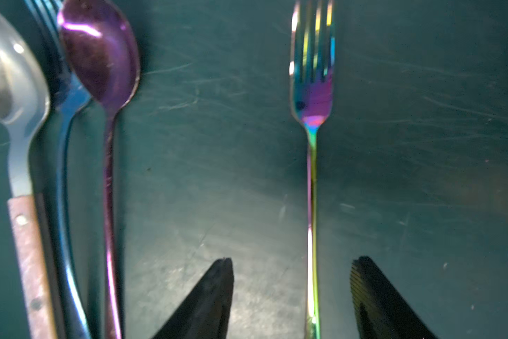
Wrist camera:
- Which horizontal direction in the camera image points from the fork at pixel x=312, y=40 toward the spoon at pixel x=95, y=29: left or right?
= left
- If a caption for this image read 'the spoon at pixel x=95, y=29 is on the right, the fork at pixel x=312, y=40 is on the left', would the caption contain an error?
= yes
